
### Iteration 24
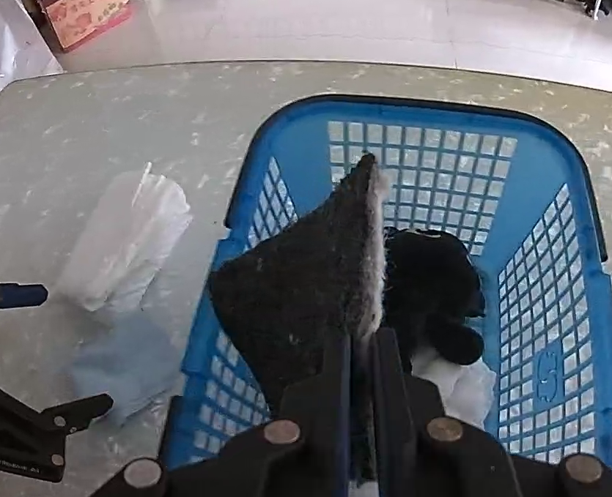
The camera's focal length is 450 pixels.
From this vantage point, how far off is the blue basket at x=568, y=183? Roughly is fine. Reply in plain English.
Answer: 20 centimeters or so.
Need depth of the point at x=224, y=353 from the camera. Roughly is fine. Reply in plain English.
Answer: Its depth is about 19 centimeters.
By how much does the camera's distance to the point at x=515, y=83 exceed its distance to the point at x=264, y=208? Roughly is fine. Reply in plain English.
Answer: 20 centimeters farther.
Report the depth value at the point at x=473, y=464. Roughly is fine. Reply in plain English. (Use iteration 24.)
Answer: Roughly 7 centimeters.
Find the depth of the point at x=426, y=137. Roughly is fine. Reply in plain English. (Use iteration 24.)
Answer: 24 centimeters or so.

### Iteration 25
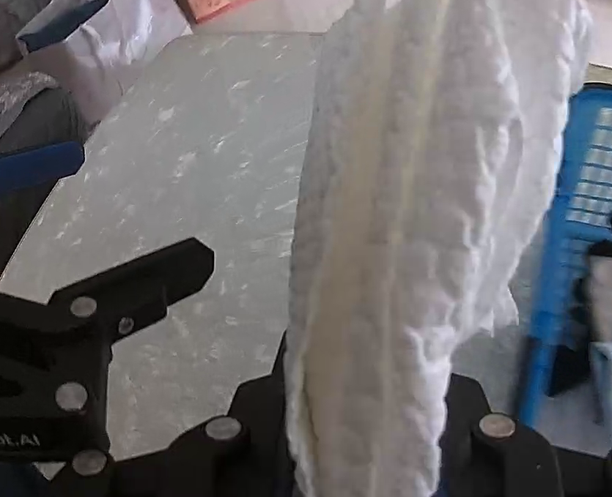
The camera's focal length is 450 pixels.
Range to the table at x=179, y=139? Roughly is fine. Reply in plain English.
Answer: 48 centimeters, roughly.
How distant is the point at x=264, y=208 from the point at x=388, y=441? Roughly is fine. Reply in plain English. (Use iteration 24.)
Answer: Around 17 centimeters.
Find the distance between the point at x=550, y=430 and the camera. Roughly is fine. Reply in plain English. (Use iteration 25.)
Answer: The depth is 21 centimeters.
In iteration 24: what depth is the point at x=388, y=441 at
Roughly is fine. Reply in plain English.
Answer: About 8 centimeters.
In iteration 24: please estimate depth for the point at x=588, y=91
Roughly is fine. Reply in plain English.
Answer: The camera is 41 centimeters from the point at x=588, y=91.
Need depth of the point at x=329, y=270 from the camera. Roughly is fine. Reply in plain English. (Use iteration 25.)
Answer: I'd estimate 8 centimeters.
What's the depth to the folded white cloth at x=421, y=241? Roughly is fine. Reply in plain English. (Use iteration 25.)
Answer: Roughly 7 centimeters from the viewpoint.
